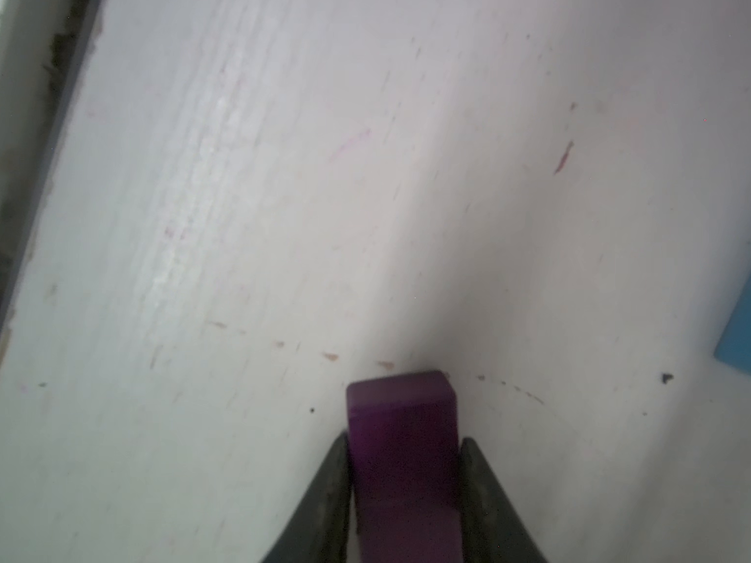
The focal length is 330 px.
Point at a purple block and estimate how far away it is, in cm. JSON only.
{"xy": [401, 409], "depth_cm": 8.2}
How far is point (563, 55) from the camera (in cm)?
9.4
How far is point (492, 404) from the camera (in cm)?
10.5
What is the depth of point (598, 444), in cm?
11.7
